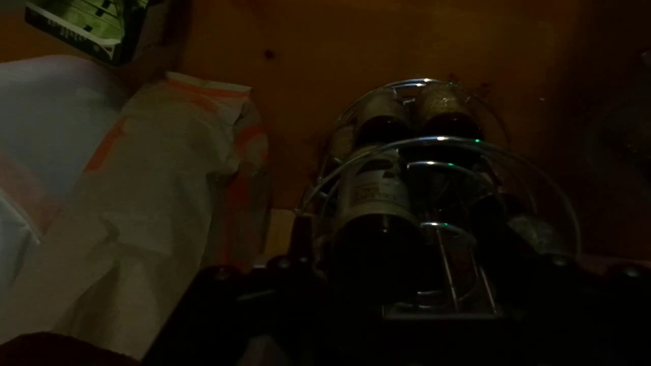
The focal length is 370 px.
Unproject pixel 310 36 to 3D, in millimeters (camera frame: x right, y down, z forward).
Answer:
(-16, -140, 351)

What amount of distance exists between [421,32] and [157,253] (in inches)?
11.21

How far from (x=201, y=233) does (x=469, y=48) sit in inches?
11.05

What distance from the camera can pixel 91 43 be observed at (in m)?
0.29

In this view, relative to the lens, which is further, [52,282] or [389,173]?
[389,173]

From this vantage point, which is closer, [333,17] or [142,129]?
[142,129]

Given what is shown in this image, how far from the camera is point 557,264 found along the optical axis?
0.383 ft

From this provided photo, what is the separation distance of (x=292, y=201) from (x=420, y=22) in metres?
0.25

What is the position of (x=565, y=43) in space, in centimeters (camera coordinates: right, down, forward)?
(20.8, -12.4, 32.7)

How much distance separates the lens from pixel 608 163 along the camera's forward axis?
12.66 inches

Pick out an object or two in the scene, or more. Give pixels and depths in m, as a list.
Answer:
- paper bag (152, 213): 0.203 m
- pale label (376, 190): 0.190 m

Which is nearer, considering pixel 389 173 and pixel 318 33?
pixel 389 173

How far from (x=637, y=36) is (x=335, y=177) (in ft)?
0.98

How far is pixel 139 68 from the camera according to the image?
0.39 meters

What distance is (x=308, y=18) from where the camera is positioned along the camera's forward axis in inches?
13.50

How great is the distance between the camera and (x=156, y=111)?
29.7 centimetres

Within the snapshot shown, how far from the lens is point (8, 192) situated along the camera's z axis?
0.24 meters

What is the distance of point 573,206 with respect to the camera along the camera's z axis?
41.5 centimetres
